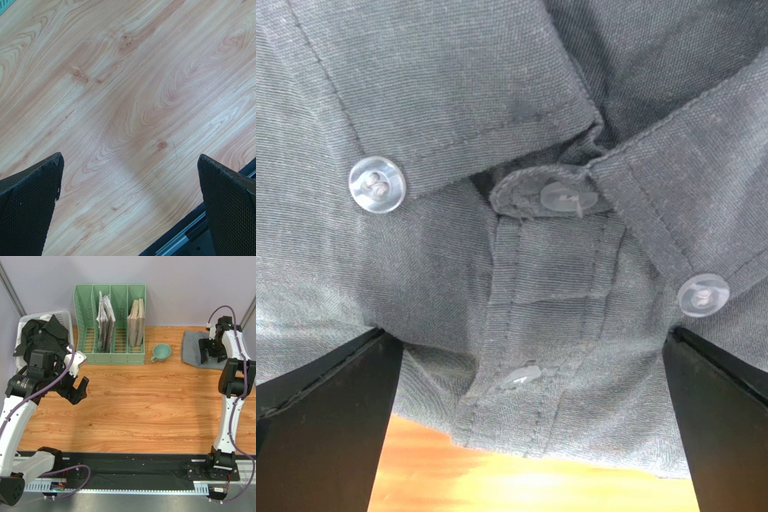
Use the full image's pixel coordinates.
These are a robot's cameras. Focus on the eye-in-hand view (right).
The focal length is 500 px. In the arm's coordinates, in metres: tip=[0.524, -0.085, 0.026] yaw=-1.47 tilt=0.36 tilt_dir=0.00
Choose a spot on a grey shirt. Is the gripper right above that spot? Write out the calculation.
Grey shirt: pixel (281, 230)
Spot straight below the gripper: (533, 332)
Offset right in the image ≈ -0.061 m
Offset up in the image ≈ 0.039 m
Image right, in the arm's axes = (cos(yaw), sin(yaw)) = (cos(-1.47), sin(-1.47)) = (0.101, -0.995)
Image up, in the arm's axes = (-sin(yaw), cos(yaw)) = (0.995, 0.101)
Move = offset right × image right + offset up × image up = -0.061 × (0.101, -0.995) + 0.039 × (0.995, 0.101) = (0.033, 0.065) m
New position = tip + move = (0.524, -0.085) + (0.033, 0.065) = (0.557, -0.020) m
Length of the move = √(0.033² + 0.065²) = 0.073 m
Lined up (within 0.02 m)? 0.073 ≥ 0.02, so no
